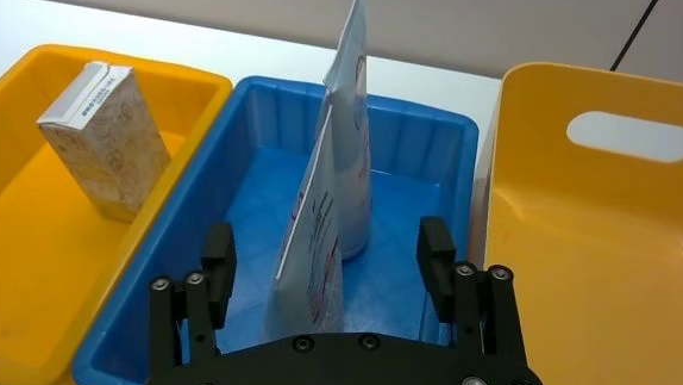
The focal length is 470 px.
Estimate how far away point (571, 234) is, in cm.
35.2
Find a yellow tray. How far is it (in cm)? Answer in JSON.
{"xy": [24, 261], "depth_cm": 34.0}
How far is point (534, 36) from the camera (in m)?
0.441
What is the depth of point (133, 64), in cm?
37.6
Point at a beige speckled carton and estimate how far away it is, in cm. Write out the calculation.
Location: (100, 128)
Opposite edges: (70, 170), (149, 112)
Span in pixels = sqrt((149 - 70)^2 + (170 - 112)^2) = 98 px
Physical span ≈ 6.6 cm
Depth = focal length * physical span / span in pixels = 470 * 6.6 / 98 = 31.7 cm
